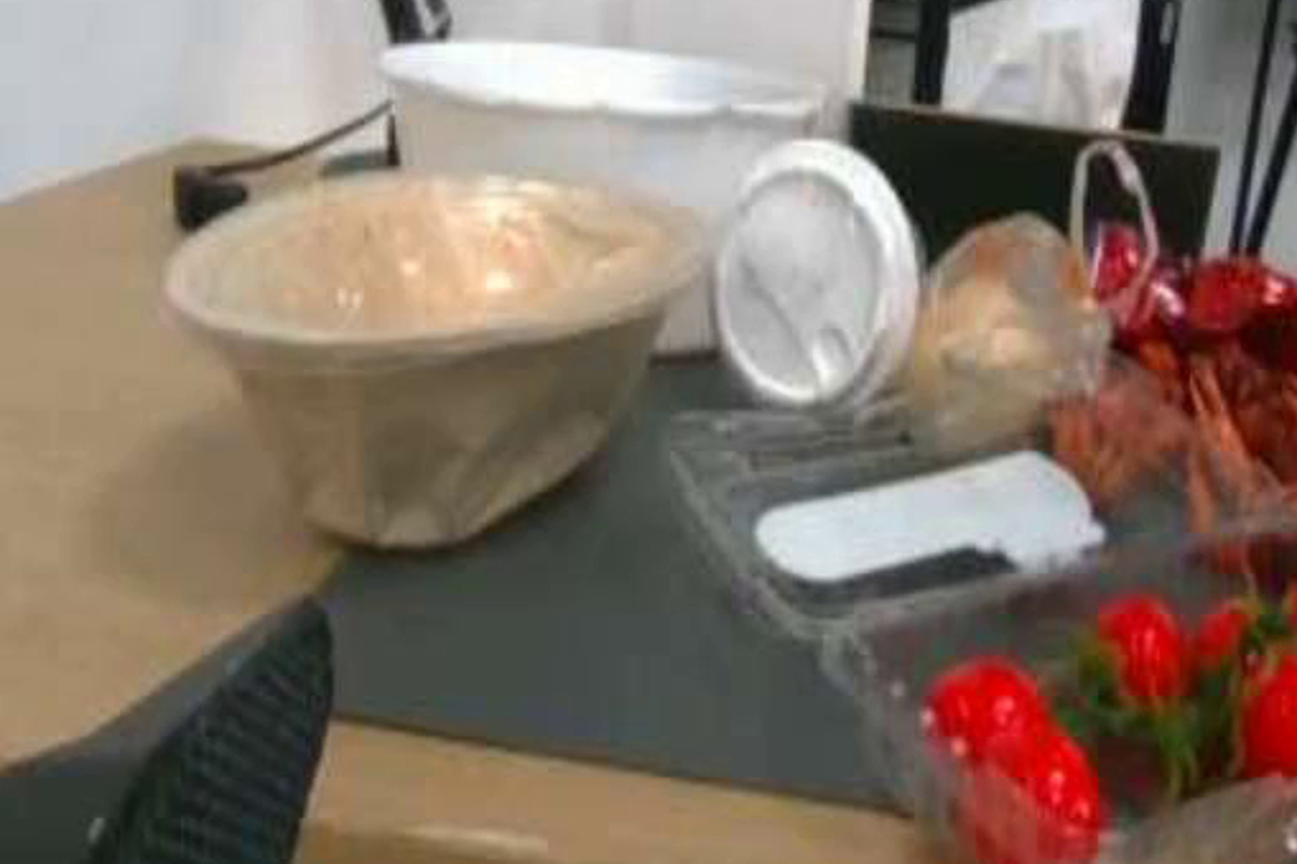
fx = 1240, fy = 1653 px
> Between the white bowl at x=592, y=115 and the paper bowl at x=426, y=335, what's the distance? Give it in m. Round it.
0.20
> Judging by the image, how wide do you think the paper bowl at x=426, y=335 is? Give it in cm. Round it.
12
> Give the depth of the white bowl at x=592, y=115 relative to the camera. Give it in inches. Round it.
20
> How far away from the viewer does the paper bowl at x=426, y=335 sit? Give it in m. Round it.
0.32
